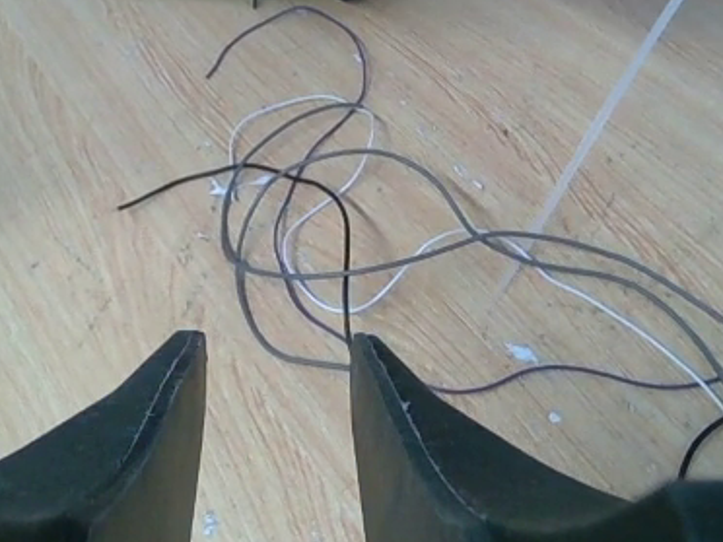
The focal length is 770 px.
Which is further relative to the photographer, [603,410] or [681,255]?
[681,255]

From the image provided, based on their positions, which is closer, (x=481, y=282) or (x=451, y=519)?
(x=451, y=519)

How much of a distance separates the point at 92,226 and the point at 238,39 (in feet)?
0.57

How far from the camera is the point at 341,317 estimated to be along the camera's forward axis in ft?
1.32

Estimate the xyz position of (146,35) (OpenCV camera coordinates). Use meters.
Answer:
(-0.158, -0.173, 0.547)

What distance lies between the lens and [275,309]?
0.41 meters

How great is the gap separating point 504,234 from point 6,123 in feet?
1.16

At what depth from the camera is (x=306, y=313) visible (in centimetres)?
40.4

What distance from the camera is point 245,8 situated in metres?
0.55

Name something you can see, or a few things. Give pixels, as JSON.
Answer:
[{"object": "zip tie", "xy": [601, 119]}]

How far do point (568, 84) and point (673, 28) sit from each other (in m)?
0.08

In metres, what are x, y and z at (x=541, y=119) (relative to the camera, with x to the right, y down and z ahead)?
(0.105, -0.089, 0.456)

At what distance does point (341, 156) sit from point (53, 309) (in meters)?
0.19

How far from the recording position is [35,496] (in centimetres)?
6.7

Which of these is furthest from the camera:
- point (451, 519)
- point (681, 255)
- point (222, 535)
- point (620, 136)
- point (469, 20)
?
point (469, 20)

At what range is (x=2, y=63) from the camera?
55.5 centimetres

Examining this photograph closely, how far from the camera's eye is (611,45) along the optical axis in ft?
1.57

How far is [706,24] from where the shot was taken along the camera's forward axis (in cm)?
47.9
